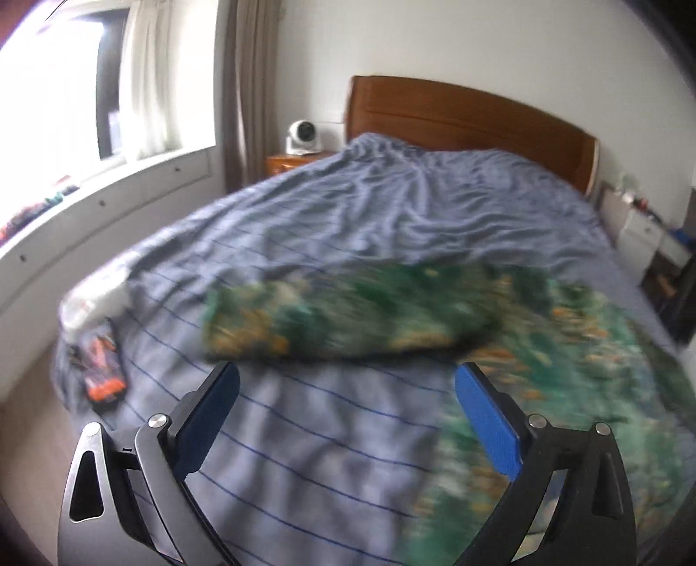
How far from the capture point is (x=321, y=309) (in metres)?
0.35

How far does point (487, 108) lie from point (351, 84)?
3.100 ft

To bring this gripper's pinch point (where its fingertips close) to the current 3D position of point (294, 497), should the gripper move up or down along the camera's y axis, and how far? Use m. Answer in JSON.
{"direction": "down", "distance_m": 0.157}

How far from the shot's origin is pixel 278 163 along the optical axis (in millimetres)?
1747

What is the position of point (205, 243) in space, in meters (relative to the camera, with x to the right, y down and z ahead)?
(-0.317, -0.100, 0.541)

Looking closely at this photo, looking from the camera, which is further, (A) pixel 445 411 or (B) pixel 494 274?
(B) pixel 494 274

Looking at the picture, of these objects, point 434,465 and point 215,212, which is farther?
point 215,212

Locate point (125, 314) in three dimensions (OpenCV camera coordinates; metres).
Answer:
(-0.374, 0.044, 0.341)

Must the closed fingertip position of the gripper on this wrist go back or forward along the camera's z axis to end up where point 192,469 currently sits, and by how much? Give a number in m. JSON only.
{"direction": "back", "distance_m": 0.071}

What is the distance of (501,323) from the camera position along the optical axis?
0.36m

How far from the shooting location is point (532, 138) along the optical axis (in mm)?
1216

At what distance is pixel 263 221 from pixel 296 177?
16.18 inches

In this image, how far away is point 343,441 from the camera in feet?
0.80

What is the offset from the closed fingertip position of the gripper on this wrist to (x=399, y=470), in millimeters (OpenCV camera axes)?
(53, 143, 84)

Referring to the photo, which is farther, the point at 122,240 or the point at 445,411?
the point at 122,240

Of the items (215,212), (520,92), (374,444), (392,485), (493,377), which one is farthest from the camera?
(520,92)

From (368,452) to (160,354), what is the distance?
0.29 metres

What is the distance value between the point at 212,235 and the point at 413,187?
0.76m

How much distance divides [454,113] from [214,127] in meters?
1.70

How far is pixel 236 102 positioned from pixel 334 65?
79.5cm

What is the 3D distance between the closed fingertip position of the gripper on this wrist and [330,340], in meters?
0.19

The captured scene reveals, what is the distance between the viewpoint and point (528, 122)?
1178 mm

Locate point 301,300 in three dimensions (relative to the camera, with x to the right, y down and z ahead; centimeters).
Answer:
(-6.1, 1.7, 36.7)

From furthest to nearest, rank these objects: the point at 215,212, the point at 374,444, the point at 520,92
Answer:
the point at 520,92 > the point at 215,212 > the point at 374,444

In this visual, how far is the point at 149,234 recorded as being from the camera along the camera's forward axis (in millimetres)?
1405

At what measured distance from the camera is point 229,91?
1.48 meters

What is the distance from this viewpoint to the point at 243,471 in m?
0.20
